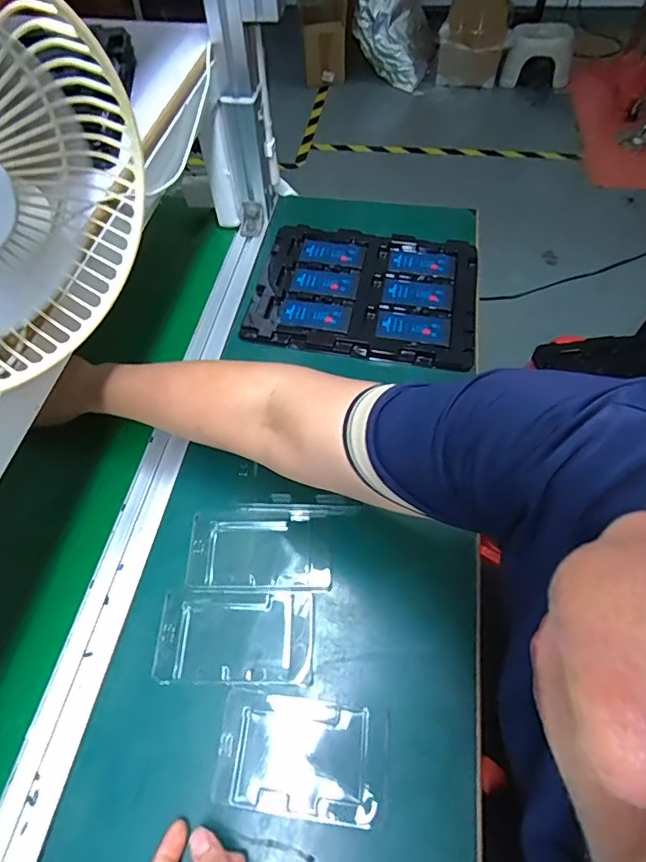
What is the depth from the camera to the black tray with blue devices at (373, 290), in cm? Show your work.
Opposite edges: (255, 287), (476, 317)
Actual span across the view ≈ 29.0 cm
Span in the image = √((476 - 255)² + (317 - 287)²) = 223 px
Focal length ≈ 510 px
Depth = focal length × actual span / span in the image = 510 × 29.0 / 223 = 66.3 cm
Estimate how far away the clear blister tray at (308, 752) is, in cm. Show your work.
Opposite edges: (217, 747), (383, 772)
Actual span across the view ≈ 12.4 cm
Span in the image = √((383 - 217)² + (772 - 747)²) = 168 px
Depth = focal length × actual span / span in the image = 510 × 12.4 / 168 = 37.6 cm
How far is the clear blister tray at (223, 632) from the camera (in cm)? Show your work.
Opposite edges: (157, 636), (313, 638)
Actual span across the view ≈ 13.1 cm
Span in the image = √((313 - 157)² + (638 - 636)²) = 156 px
Depth = focal length × actual span / span in the image = 510 × 13.1 / 156 = 42.8 cm
